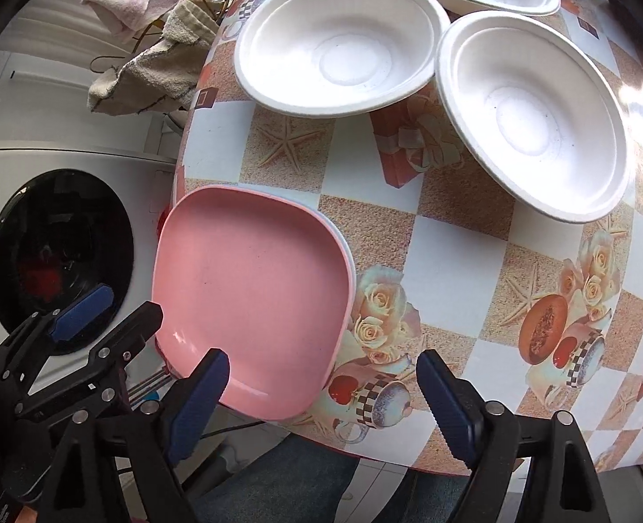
Which of the spot at [427, 376] and the spot at [386, 151] is at the greater distance from the camera?
The spot at [386, 151] is farther.
Could you tell me how far apart the spot at [126, 261] and the spot at [378, 396] really are?
About 771 millimetres, straight-line.
What's the distance from my viewpoint to the spot at [396, 223]?
Roughly 187 millimetres from the viewpoint.
